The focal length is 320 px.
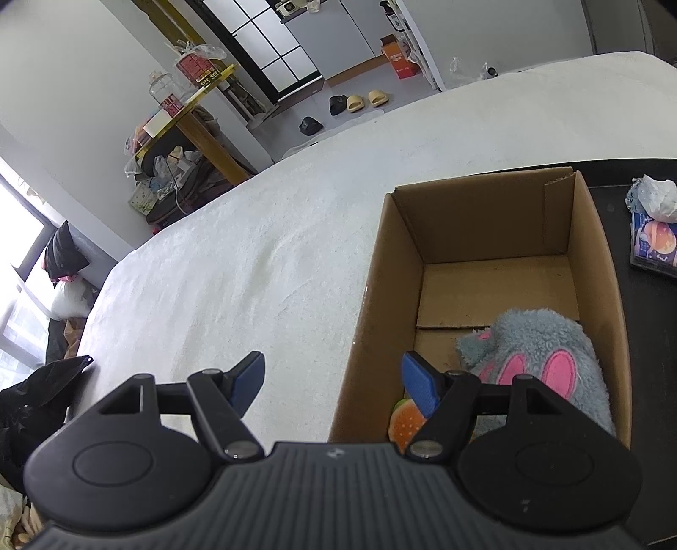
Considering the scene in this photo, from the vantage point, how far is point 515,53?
0.99m

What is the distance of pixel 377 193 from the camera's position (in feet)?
1.43

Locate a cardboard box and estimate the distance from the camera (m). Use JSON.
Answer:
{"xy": [368, 304], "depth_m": 0.194}

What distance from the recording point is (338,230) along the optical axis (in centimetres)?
43.1

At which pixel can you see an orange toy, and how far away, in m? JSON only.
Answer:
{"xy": [404, 423], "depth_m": 0.195}

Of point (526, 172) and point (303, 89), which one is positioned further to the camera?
point (303, 89)

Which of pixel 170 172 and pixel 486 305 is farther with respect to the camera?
pixel 170 172

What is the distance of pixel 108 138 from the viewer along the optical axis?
119.3 cm

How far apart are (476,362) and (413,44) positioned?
1724 mm

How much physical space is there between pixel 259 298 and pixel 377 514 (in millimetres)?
414

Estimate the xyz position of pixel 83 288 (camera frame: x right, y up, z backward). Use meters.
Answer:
(-1.837, -0.044, -1.772)

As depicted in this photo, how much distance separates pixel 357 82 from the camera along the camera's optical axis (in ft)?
6.78

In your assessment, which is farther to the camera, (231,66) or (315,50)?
(315,50)

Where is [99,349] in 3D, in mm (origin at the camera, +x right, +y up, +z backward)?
(-695, -198, -727)

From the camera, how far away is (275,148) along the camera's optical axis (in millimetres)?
2075

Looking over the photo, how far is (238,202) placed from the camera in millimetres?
674

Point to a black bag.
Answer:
[30,394]

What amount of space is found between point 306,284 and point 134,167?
2.652ft

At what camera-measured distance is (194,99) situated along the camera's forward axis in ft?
2.48

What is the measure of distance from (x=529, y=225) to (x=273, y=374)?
300 mm
